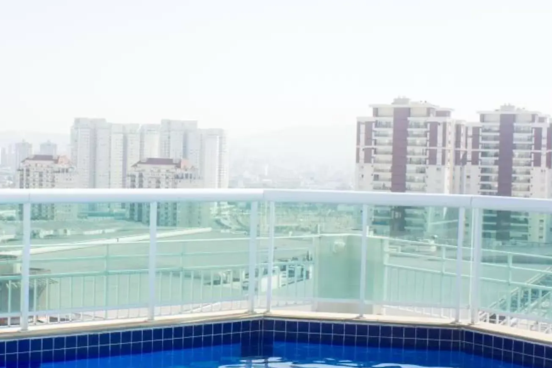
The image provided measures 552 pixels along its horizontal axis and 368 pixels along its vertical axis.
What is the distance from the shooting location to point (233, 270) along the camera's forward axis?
8.07 metres

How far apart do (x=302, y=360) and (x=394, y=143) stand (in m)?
57.6

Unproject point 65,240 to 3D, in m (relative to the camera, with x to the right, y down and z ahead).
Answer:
(-1.74, 0.47, 7.06)

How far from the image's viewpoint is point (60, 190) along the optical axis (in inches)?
271

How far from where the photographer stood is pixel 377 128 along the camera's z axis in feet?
218

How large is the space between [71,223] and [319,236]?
7.79 feet

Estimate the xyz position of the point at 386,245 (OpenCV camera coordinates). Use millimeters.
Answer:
(975, 557, 8128)

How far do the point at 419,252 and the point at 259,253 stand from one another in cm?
143

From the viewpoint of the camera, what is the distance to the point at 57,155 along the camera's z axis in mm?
43367

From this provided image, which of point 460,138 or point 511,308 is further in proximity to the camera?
point 460,138

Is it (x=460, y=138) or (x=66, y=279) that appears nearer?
(x=66, y=279)

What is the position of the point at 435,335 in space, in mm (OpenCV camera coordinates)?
(1383, 1343, 8009)

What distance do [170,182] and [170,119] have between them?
43.7 feet

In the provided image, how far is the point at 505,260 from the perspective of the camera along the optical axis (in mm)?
7867

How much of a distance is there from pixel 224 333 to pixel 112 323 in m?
1.02

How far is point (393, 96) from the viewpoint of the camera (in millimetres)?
64900

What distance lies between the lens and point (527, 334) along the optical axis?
7.78 metres

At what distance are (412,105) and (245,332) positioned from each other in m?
56.6

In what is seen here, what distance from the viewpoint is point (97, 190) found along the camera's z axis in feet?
22.9

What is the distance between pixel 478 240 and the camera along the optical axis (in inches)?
312
